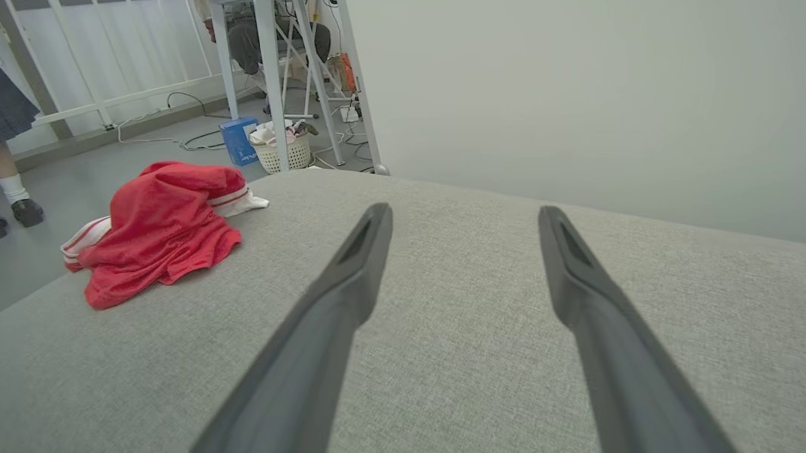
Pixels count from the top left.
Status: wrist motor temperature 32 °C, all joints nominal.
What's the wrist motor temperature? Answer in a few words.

32 °C

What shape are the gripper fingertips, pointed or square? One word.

Pointed

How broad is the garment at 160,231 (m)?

0.108 m

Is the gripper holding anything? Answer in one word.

No

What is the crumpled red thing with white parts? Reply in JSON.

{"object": "garment"}

